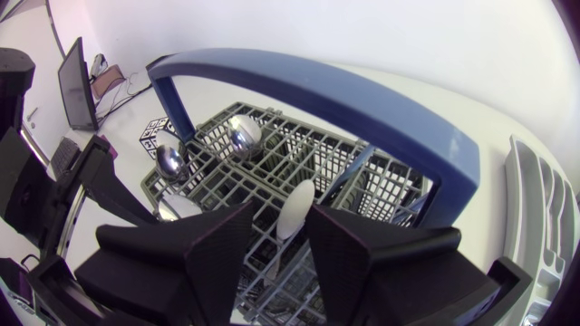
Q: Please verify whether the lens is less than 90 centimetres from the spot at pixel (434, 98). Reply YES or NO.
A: YES.
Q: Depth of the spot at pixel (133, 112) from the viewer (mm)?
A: 576 millimetres.
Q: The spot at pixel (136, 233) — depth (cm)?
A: 4 centimetres.
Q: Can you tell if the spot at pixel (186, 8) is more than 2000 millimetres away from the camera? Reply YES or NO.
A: NO.
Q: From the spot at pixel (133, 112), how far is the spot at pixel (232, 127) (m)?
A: 0.65 metres.
